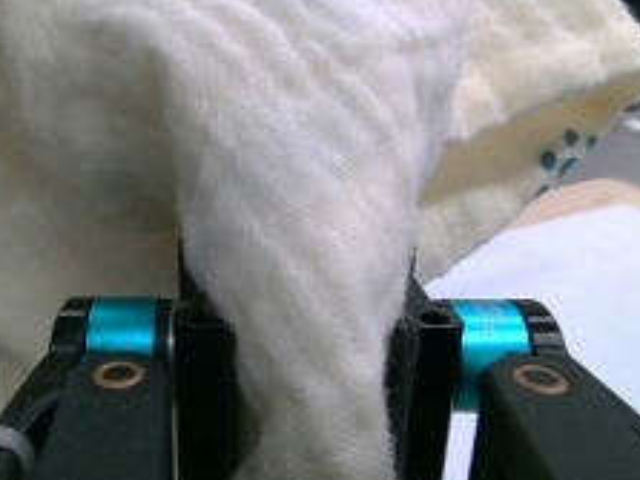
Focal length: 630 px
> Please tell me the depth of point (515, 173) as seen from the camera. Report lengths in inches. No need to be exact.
approx. 6 in
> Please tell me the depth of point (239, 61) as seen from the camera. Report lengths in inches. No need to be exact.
approx. 3 in
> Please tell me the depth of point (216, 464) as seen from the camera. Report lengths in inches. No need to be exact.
approx. 3 in
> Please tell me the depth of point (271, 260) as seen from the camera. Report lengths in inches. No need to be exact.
approx. 3 in
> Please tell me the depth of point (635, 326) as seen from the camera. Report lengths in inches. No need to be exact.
approx. 22 in
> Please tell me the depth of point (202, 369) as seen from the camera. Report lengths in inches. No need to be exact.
approx. 3 in
